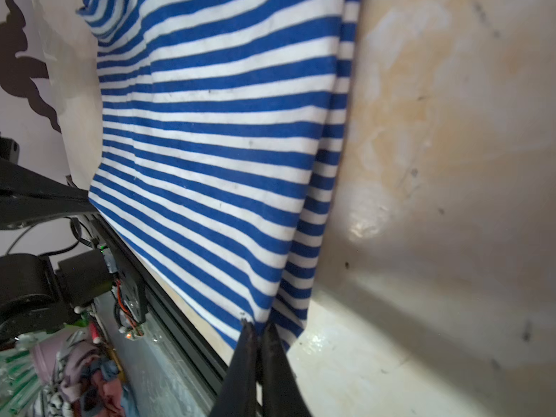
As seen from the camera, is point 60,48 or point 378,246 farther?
point 60,48

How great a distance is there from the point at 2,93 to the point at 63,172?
16.6cm

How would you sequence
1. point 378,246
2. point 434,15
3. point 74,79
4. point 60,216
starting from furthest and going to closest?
point 74,79, point 60,216, point 378,246, point 434,15

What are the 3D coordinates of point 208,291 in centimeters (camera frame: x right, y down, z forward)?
(-3.9, 4.2, 12.9)

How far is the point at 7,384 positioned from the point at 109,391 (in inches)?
13.09

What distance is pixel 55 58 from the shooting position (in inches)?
13.08

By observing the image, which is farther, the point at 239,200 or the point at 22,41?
the point at 22,41

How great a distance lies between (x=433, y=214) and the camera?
0.077 m

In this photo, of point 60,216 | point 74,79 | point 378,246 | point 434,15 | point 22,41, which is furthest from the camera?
point 22,41

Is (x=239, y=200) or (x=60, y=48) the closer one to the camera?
(x=239, y=200)

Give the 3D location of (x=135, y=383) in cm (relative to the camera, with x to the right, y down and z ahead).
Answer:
(-30.0, 34.3, 48.9)

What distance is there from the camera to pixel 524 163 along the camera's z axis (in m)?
0.062

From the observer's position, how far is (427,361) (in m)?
0.090

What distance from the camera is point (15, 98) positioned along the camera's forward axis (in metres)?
0.410

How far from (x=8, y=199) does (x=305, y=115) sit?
0.217 meters

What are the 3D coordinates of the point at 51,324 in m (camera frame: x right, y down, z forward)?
(-0.281, 0.136, 0.279)

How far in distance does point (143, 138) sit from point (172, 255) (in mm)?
77

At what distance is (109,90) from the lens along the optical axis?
7.13 inches

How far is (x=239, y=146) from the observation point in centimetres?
10.3

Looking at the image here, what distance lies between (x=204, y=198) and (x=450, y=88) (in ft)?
0.347

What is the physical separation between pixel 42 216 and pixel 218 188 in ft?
0.532

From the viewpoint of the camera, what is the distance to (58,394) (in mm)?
495

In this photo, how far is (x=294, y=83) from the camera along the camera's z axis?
8.2 cm
